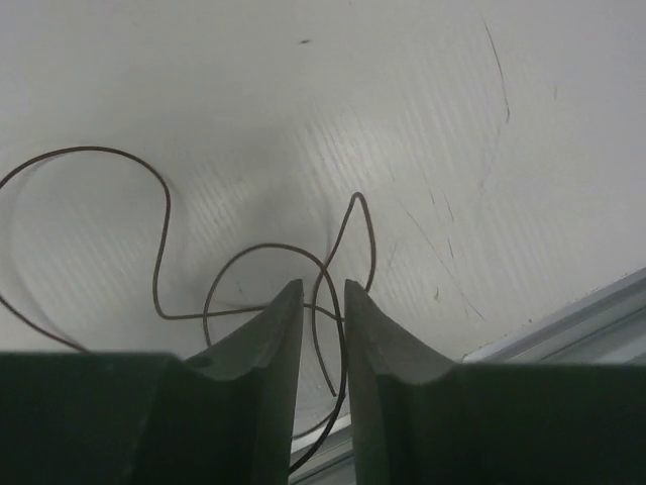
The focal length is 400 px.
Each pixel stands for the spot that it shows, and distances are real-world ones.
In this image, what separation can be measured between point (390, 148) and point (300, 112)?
0.169 feet

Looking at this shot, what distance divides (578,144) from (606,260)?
0.071 metres

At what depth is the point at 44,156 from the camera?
0.193 m

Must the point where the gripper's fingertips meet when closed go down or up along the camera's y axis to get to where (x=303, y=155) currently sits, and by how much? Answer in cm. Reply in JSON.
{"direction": "up", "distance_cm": 6.2}

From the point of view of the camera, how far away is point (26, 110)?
0.191 meters

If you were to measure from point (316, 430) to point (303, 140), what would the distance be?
0.163 meters

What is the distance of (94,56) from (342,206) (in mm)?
143

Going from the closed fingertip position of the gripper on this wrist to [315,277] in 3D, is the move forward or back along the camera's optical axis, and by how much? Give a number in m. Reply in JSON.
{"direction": "forward", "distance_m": 0.067}

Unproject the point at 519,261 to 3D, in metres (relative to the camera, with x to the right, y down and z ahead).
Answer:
(0.113, 0.013, 0.233)

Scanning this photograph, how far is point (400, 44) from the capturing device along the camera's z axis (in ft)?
0.698

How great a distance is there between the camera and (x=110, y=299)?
0.671 ft

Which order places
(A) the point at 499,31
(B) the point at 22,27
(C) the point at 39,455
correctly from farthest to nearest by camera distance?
(A) the point at 499,31
(B) the point at 22,27
(C) the point at 39,455

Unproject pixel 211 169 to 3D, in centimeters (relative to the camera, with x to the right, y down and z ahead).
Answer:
(-5.9, -3.6, 20.5)

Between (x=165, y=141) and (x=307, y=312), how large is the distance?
0.379 ft

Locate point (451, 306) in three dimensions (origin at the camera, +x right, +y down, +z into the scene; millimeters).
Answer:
(72, 39, 229)

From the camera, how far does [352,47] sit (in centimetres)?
20.9

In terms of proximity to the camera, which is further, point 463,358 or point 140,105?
point 463,358

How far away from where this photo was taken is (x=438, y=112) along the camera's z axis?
0.219 meters

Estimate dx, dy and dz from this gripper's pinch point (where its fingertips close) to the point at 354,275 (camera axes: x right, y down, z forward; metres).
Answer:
(0.017, 0.003, 0.070)

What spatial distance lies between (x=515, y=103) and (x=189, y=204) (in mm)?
187

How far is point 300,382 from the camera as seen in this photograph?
22.3 cm

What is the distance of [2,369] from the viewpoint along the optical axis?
3.5cm

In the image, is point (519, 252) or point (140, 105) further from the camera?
point (519, 252)

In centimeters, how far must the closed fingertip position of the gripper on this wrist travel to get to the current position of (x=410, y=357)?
7.2

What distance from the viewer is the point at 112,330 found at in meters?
0.206

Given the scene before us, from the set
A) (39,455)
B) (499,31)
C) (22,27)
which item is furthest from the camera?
(499,31)
